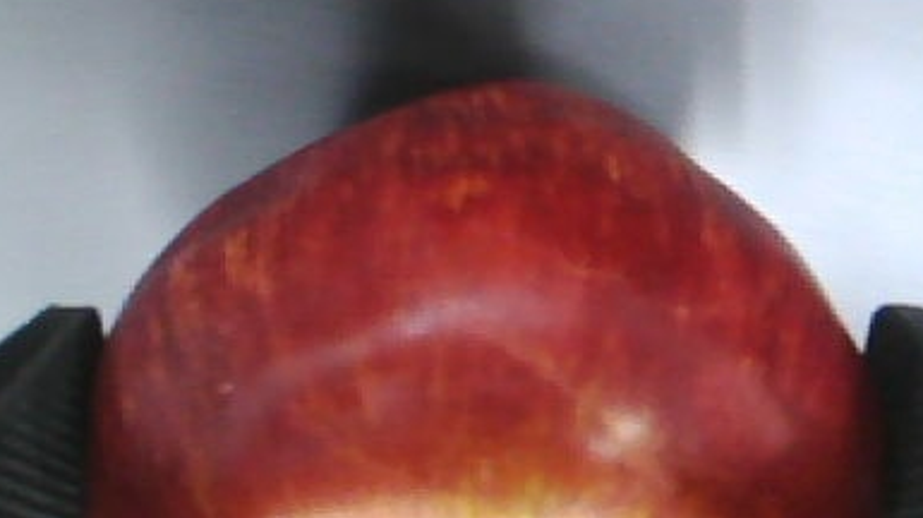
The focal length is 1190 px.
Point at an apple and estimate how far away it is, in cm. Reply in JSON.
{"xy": [483, 418], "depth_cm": 9.3}
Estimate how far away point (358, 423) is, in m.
0.09
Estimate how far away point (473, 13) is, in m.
0.17
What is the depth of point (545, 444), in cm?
9.2
